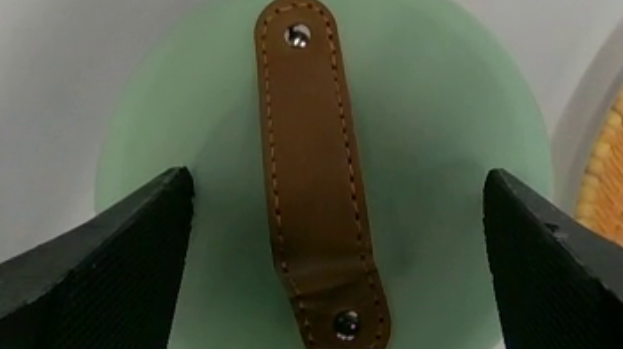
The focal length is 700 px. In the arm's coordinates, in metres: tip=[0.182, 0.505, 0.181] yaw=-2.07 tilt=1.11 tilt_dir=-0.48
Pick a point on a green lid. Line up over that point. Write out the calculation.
Green lid: at (192, 84)
Spot straight below the gripper: (335, 187)
Gap right in the picture ~ -0.035 m
Gap up in the picture ~ 0.024 m
Picture right, in the arm's axes = (cos(yaw), sin(yaw)) = (cos(-2.07), sin(-2.07)) = (-0.479, -0.878)
Picture up, in the arm's axes = (-sin(yaw), cos(yaw)) = (0.878, -0.479)
Move = gap right * picture right + gap up * picture up = -0.035 * (-0.479, -0.878) + 0.024 * (0.878, -0.479) = (0.038, 0.019) m
Target = tip + move = (0.182, 0.505) + (0.038, 0.019) = (0.220, 0.524) m
Length of the move = sqrt(0.038**2 + 0.019**2) = 0.042 m
Lined up before the move (within 0.02 m)? 0.042 >= 0.02, so no
